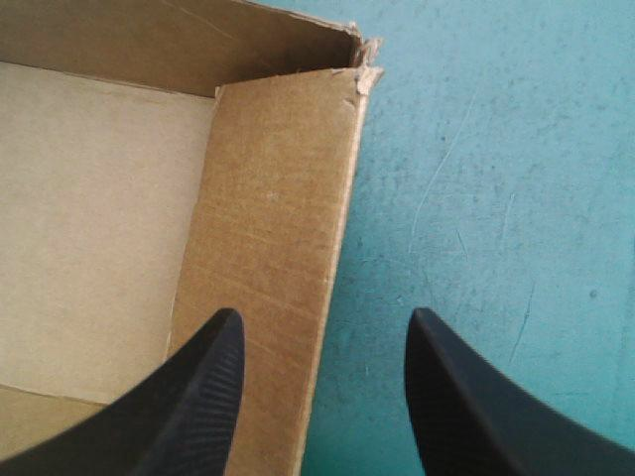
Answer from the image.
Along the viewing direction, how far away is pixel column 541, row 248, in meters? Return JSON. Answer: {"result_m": 0.268}
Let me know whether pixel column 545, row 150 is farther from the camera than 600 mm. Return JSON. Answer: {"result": false}
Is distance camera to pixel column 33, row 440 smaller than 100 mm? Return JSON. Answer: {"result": false}
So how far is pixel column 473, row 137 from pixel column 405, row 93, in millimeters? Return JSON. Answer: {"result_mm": 45}
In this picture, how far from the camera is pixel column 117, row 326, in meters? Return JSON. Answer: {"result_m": 0.270}
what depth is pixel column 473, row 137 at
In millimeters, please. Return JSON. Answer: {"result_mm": 271}
